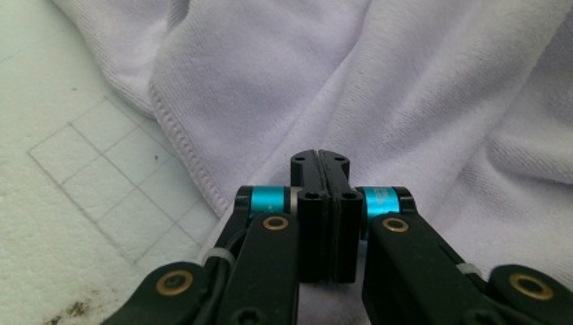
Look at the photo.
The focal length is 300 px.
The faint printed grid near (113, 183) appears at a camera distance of 12.4 centimetres.
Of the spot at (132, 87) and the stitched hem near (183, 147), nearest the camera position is the stitched hem near (183, 147).
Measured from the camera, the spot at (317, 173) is 8.8 centimetres away.
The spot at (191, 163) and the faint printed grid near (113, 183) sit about 4.7 centimetres from each other.
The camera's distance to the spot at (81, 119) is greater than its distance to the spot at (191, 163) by 3.6 centimetres.
